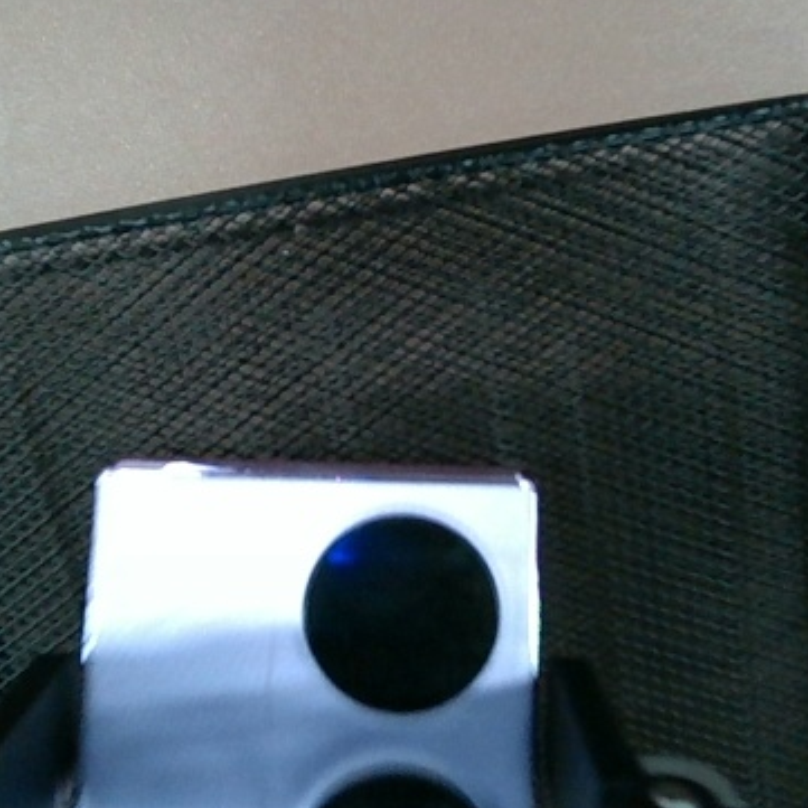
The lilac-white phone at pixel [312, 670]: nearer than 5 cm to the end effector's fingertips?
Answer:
Yes.
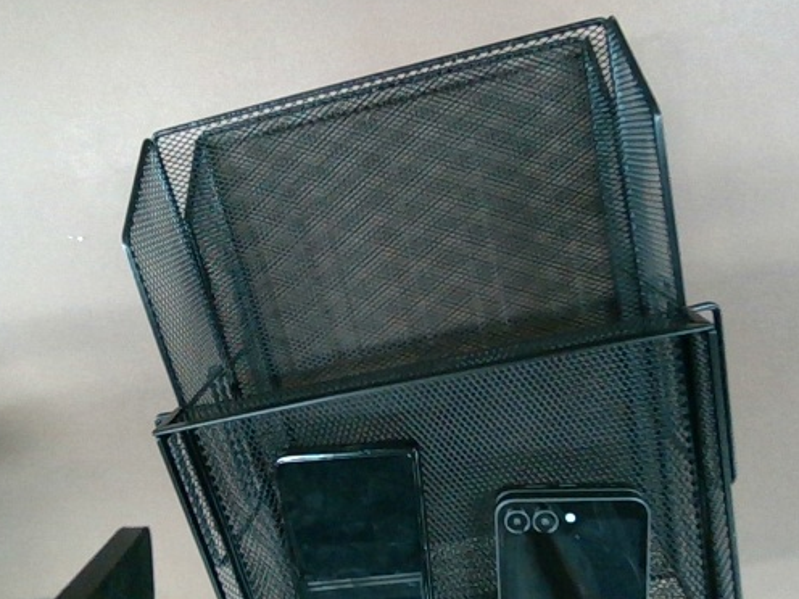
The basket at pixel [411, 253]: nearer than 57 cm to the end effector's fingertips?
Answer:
Yes.
